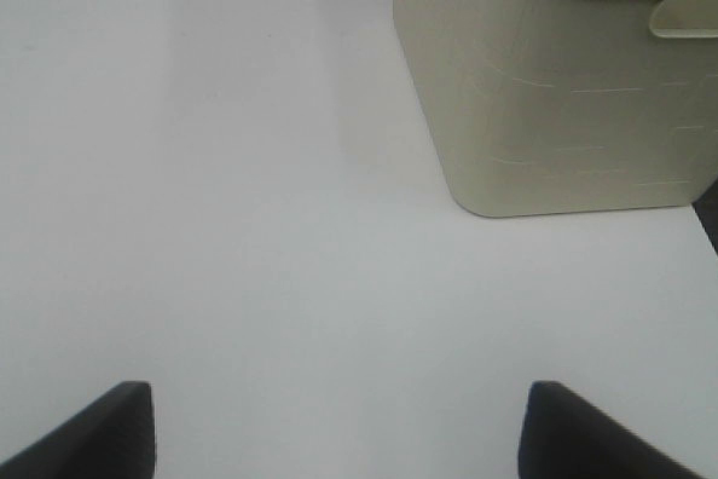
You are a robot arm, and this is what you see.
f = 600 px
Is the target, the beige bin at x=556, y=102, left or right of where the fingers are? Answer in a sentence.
In this image, the beige bin at x=556, y=102 sits on the gripper's right.
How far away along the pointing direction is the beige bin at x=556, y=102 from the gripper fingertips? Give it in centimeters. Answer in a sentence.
The axial distance from the jaws to the beige bin at x=556, y=102 is 26.9 cm.
